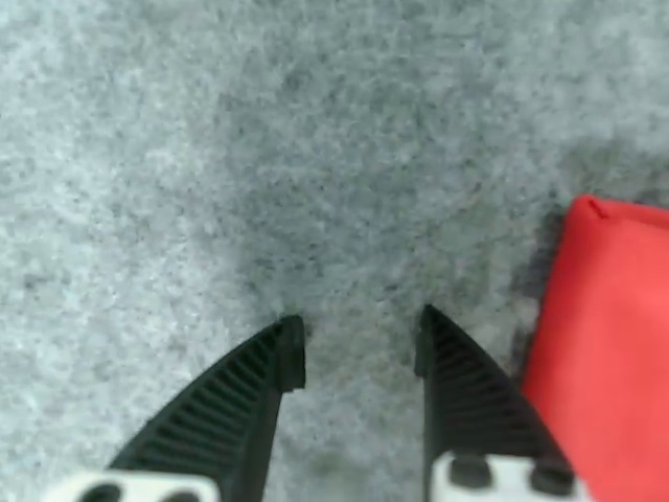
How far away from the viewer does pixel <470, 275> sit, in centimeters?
Around 12 cm

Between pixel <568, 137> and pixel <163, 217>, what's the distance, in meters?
Around 0.09 m

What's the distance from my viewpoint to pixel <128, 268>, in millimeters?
Around 115 mm

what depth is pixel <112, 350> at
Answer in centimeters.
Around 12 cm

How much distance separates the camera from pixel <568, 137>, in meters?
Around 0.11 m

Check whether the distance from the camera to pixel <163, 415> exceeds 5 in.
No

